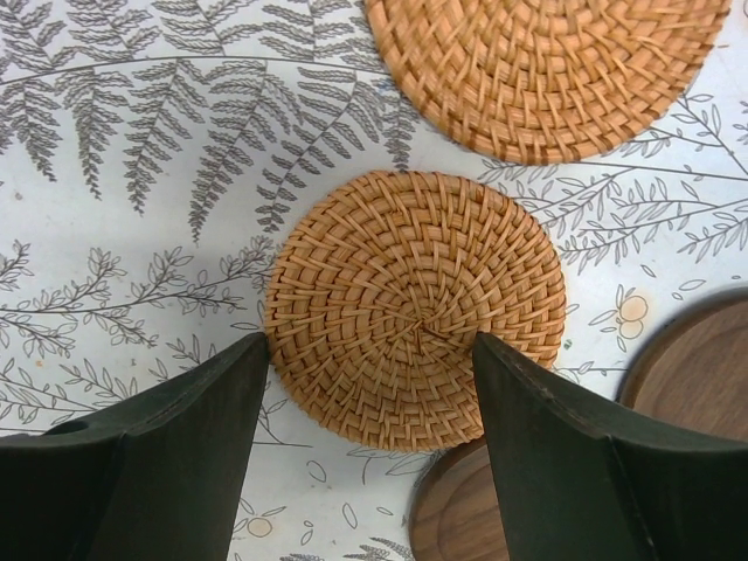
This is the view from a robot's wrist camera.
1. Does pushing the gripper 2 cm ahead make its fingertips undershoot the woven rattan coaster @ x=528, y=81? Reply YES or NO.
YES
2. From the gripper, is the woven rattan coaster @ x=528, y=81 toward the right or left edge of the image?
Right
3. Image question: is the wood coaster @ x=686, y=382 up or down from the woven rattan coaster @ x=528, y=81?
Down
4. From the camera's view, compared with the wood coaster @ x=686, y=382, is the woven rattan coaster @ x=528, y=81 right or left?
Left
